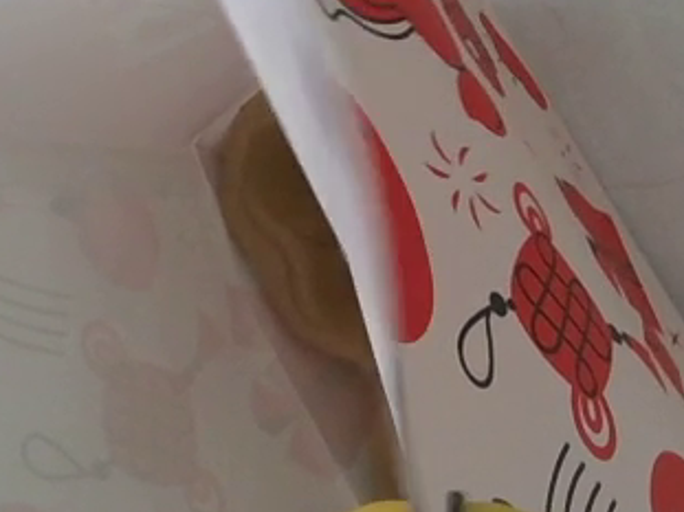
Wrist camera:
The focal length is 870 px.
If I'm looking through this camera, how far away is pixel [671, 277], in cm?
29.6 cm or so.
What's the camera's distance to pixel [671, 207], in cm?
Somewhere near 29.4 cm.
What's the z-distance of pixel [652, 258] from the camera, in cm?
About 29.9 cm.
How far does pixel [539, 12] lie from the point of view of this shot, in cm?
Depth: 31.0 cm.
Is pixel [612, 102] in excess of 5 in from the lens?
yes
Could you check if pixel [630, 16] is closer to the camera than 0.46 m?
yes
